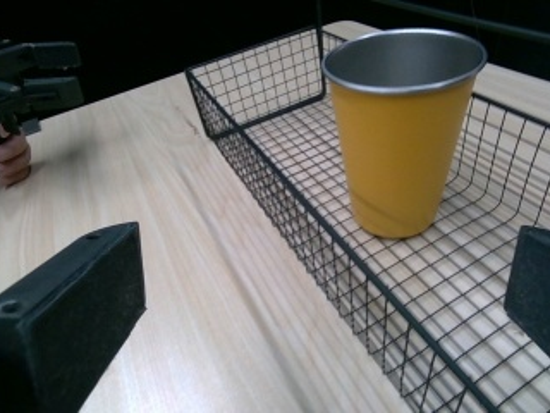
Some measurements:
Measure the cup for me, longest side. (Unit: mm) Say it as you would aloud.
One hundred twenty-two millimetres.
Judging by the image, how wide do you think the cup is (mm)? Say it as you would aloud.
Sixty-nine millimetres.
